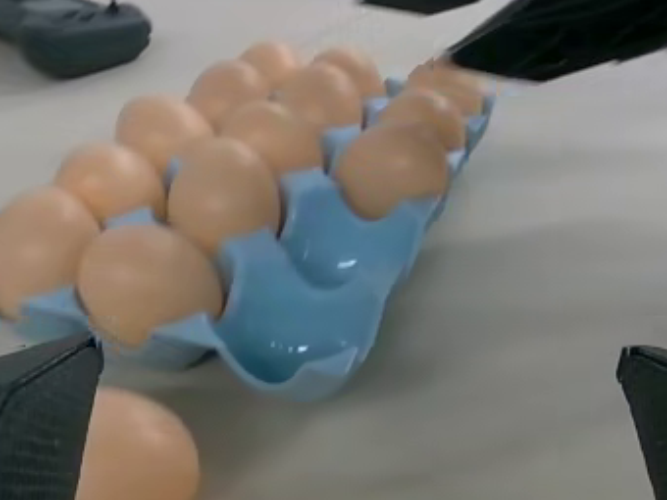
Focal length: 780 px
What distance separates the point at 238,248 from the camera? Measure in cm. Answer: 25.4 cm.
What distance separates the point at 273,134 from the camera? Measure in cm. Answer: 30.2 cm.
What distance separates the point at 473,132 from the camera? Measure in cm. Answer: 36.4 cm.
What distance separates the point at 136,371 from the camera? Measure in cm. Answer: 25.5 cm.
